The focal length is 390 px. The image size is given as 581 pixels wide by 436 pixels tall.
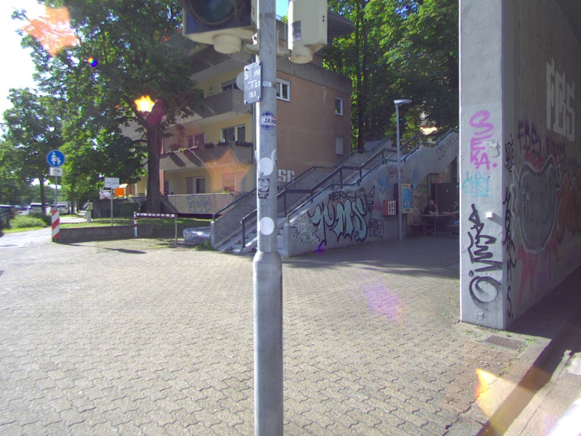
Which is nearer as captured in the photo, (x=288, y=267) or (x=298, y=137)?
(x=288, y=267)

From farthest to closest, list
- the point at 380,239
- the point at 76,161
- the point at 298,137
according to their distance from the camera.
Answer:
the point at 298,137
the point at 76,161
the point at 380,239

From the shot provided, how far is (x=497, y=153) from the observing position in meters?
4.75

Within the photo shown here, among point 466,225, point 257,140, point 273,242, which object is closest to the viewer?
point 466,225

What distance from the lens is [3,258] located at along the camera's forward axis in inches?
405

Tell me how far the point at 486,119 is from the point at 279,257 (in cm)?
619

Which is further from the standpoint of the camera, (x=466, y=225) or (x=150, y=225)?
(x=150, y=225)

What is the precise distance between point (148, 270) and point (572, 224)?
8.61 meters

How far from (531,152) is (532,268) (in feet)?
5.04

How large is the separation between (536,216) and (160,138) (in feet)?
70.1

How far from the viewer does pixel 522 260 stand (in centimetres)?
524

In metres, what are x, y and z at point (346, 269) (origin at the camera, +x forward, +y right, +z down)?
(8.16, 1.14, 1.01)

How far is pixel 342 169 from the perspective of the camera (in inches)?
665

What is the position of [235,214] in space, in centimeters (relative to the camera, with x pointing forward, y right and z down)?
(1260, -179, -12)

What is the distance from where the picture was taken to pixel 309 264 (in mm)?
8705

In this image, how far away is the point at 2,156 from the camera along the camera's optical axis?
86.8 feet

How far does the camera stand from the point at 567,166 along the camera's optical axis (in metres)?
7.55

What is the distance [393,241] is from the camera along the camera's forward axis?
42.2ft

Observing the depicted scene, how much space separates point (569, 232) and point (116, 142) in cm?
1946

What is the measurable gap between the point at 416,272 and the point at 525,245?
2.71m

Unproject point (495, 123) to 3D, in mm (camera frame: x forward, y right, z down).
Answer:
(4744, 2403, -1068)

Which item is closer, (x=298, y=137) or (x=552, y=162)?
(x=552, y=162)

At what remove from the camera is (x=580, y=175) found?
876 cm
